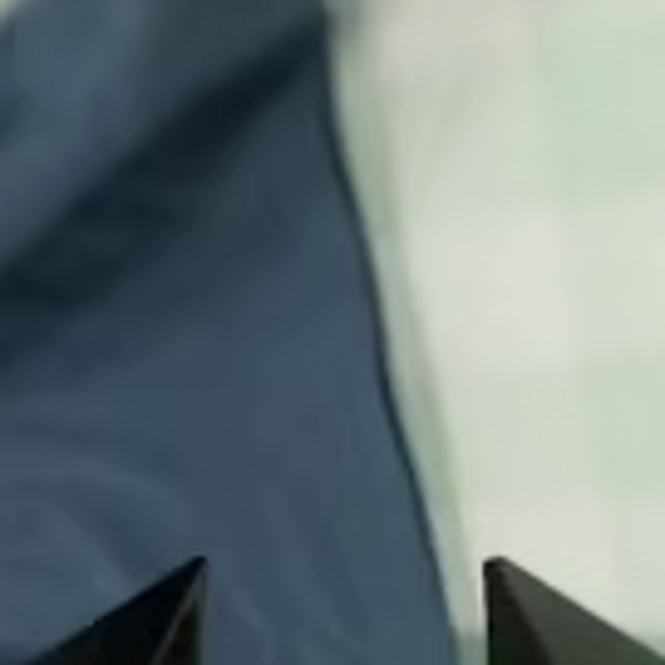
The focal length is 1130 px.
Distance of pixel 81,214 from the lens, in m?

roughly 0.340 m

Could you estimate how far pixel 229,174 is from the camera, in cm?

roughly 31.6 cm

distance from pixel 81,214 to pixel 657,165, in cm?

roughly 16.9 cm

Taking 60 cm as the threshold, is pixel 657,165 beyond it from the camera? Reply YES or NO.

NO

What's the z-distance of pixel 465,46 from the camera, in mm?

roughly 284 mm

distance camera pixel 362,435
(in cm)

roughly 32.0 cm

